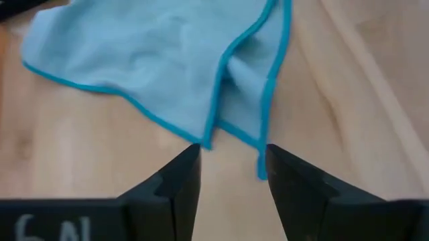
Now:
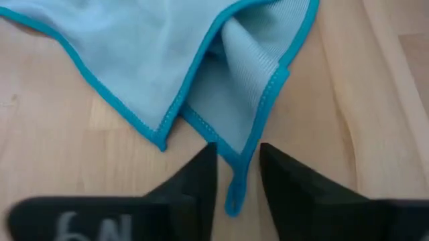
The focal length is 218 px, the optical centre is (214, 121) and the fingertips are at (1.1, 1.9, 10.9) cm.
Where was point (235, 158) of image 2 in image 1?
[256, 143]
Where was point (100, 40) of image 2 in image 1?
[150, 89]
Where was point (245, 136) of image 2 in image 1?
[258, 129]
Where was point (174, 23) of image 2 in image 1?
[194, 66]
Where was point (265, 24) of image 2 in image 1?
[256, 45]
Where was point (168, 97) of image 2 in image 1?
[204, 115]
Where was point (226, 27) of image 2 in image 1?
[229, 62]
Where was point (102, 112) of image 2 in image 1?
[164, 134]
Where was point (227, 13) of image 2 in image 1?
[227, 54]
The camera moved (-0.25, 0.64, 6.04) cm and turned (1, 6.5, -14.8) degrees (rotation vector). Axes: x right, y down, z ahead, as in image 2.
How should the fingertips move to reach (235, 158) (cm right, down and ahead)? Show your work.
In image 1: (256, 143)
Lens distortion: small
With the camera's turn undone = (256, 143) rotated by (-1, -6.5, 14.8) degrees = (224, 153)
Parallax in x = 224 - 235 = -11 px
Pixels from centre = 224 - 214 = 10 px
Depth = (focal length * move right - pixels from centre * move ahead) / parallax = (218 * (-0.25) - 10 * 6.04) / (-11) = (-54.5 - 60.4) / (-11) = -114.9 / (-11) = 10.4 cm
Right of the camera = (x - centre x) * depth / focal length = (235 - 214) * 10.4 / 218 = 1.0 cm
Down from the camera = (y - centre y) * depth / focal length = (158 - 121) * 10.4 / 218 = 1.8 cm
Offset = (right, down, depth) - fingertips = (1.0, 1.8, 10.4) - (1.1, 1.9, 10.9) = (-0.1, -0.1, -0.5) cm
If I closed now, would that point be between the fingertips? yes
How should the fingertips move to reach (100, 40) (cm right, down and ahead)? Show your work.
In image 1: (150, 89)
Lens distortion: small
With the camera's turn undone = (150, 89) rotated by (-1, -6.5, 14.8) degrees = (133, 73)
Parallax in x = 133 - 100 = 33 px
Pixels from centre = 133 - 214 = -81 px
Depth = (focal length * move right - pixels from centre * move ahead) / parallax = (218 * (-0.25) - (-81) * 6.04) / 33 = (-54.5 - (-489.24)) / 33 = 434.74 / 33 = 13.2 cm
Right of the camera = (x - centre x) * depth / focal length = (100 - 214) * 13.2 / 218 = -6.9 cm
Down from the camera = (y - centre y) * depth / focal length = (40 - 121) * 13.2 / 218 = -4.9 cm
Offset = (right, down, depth) - fingertips = (-6.9, -4.9, 13.2) - (1.1, 1.9, 10.9) = (-8.0, -6.8, 2.3) cm
If I closed now, would that point be between the fingertips? no
